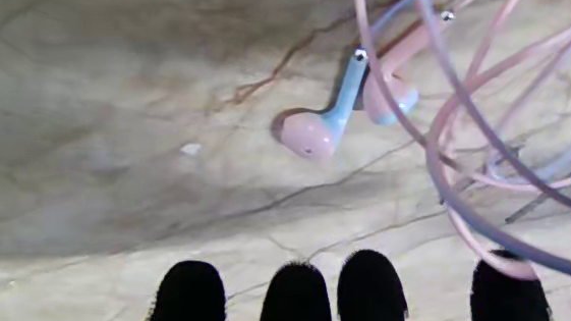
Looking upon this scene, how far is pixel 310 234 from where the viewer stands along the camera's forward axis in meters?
0.222

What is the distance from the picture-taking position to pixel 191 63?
141mm

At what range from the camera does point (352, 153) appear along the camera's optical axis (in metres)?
0.185

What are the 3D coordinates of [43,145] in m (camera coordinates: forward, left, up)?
(0.155, 0.061, 0.004)

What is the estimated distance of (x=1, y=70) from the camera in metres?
0.134

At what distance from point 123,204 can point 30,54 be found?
0.063 meters

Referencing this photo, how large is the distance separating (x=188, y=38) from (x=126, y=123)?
0.032 meters

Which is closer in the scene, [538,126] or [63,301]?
[538,126]

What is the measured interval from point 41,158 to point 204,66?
0.052 m

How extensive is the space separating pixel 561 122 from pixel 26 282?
0.198 metres

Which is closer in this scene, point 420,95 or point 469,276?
point 420,95

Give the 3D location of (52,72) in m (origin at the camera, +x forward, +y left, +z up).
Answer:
(0.137, 0.052, 0.020)

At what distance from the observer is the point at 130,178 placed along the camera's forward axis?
0.567ft

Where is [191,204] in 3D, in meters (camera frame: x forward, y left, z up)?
(0.189, 0.029, -0.014)

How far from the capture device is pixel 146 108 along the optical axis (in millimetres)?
151

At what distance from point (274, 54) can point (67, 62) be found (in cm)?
4.7

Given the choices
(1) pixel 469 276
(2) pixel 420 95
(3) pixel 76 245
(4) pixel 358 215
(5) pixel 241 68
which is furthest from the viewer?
(1) pixel 469 276

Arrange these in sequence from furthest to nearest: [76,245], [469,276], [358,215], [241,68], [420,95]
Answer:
1. [469,276]
2. [358,215]
3. [76,245]
4. [420,95]
5. [241,68]

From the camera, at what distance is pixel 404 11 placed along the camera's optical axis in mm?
139

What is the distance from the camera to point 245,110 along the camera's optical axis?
0.519 feet

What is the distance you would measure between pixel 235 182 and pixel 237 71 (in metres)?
0.048

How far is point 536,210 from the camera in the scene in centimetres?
25.1

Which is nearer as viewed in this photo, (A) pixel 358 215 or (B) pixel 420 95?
(B) pixel 420 95
